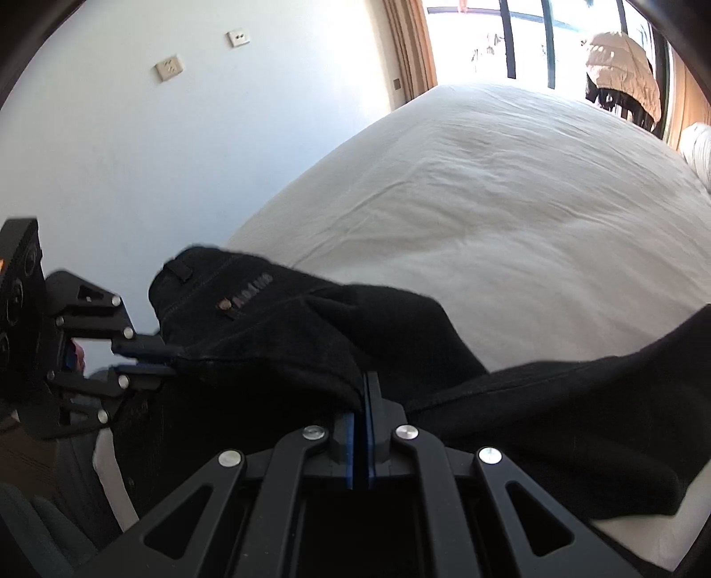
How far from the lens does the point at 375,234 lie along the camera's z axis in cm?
27.2

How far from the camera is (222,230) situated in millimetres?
1004

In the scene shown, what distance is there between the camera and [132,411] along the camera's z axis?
0.12 metres

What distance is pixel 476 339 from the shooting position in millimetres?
196

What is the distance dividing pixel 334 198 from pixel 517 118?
494 mm

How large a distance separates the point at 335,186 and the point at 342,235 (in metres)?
0.10

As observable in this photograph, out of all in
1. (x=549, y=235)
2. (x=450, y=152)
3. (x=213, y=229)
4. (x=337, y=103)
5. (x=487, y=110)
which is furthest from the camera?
(x=337, y=103)

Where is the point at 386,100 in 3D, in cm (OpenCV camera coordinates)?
(23.4, -155.8, 162.3)

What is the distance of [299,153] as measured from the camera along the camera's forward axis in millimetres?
1205

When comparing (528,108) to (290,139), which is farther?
(290,139)

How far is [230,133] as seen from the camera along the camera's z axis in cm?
84.1

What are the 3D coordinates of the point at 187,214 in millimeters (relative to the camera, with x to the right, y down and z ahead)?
(-621, -347, 841)

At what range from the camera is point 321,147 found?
1.31 metres

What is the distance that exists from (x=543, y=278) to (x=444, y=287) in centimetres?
10.0

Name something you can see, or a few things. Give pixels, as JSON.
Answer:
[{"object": "pants", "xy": [310, 329]}]

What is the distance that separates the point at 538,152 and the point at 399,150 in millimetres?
246

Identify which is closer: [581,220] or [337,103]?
[581,220]

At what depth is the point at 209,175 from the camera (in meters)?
0.85
